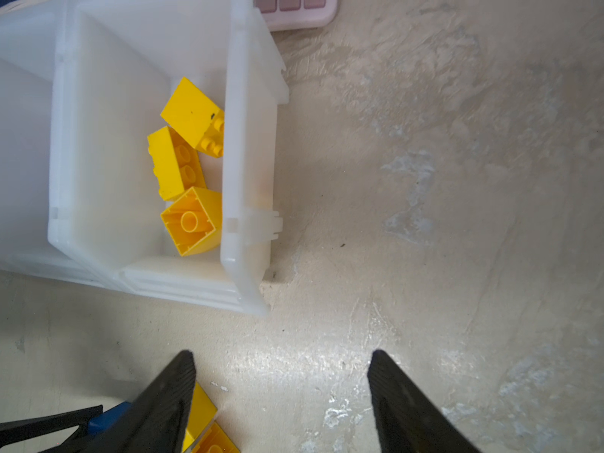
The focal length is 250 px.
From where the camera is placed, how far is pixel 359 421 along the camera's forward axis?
18.4 centimetres

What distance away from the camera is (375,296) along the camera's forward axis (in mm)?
181

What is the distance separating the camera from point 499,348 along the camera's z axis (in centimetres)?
16.6

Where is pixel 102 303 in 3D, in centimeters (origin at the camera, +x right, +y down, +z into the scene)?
(-19.6, 7.1, 23.6)

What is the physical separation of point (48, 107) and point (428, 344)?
368mm

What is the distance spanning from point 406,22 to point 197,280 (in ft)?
0.696

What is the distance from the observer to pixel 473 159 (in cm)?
16.8

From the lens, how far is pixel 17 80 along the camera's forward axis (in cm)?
19.6

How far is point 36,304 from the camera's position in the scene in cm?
25.7

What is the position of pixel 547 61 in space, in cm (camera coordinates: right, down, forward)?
(14.2, -9.0, 15.9)

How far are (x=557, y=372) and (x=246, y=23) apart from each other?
244 millimetres

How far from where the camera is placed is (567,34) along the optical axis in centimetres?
15.7

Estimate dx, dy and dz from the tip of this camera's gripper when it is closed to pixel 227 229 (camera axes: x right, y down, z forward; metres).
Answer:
(-0.027, -0.048, 0.025)

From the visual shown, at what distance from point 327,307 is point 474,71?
0.172 m

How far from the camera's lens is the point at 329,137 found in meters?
0.187

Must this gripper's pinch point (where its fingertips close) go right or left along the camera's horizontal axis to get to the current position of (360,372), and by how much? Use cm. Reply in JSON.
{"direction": "right", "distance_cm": 4.9}

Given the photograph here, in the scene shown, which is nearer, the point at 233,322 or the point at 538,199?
the point at 538,199

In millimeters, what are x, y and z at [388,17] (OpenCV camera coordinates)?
(58, -134, 178)

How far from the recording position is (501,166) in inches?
6.48

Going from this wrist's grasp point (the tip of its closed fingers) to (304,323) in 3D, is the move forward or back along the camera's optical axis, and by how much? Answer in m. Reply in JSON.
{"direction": "forward", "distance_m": 0.097}

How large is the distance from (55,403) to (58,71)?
30.7 cm

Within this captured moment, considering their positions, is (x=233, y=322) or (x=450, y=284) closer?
(x=450, y=284)

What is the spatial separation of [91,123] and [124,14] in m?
0.064

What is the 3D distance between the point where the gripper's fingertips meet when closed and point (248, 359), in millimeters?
124
